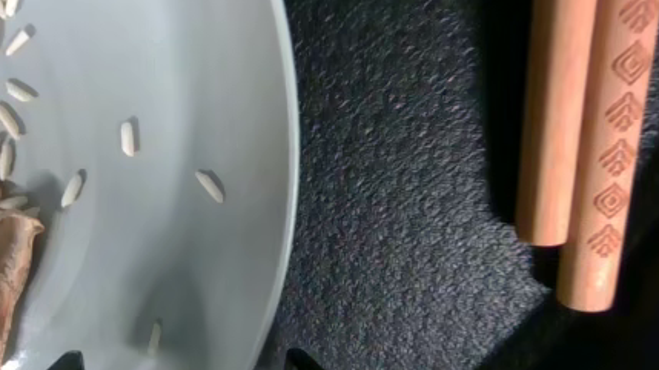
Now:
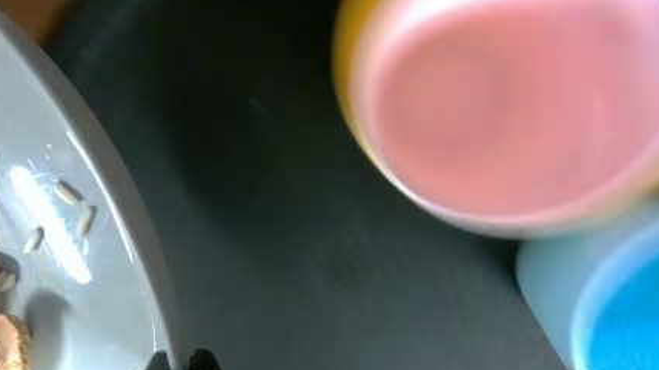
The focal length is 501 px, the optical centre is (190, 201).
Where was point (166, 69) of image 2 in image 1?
out of view
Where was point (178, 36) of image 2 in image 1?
out of view
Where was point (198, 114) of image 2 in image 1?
out of view
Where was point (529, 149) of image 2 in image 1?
out of view
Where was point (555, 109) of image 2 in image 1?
out of view
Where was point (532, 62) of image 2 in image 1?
out of view
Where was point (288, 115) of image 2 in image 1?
out of view
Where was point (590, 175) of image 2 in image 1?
out of view
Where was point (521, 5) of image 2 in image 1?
out of view
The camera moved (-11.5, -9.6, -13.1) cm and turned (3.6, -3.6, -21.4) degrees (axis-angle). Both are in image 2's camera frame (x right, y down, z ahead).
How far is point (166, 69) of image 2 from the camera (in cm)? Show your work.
In image 1: out of view, so can't triangulate
Depth by eye: about 24.7 cm
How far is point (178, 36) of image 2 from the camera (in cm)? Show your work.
In image 1: out of view, so can't triangulate
Depth by eye: about 24.2 cm
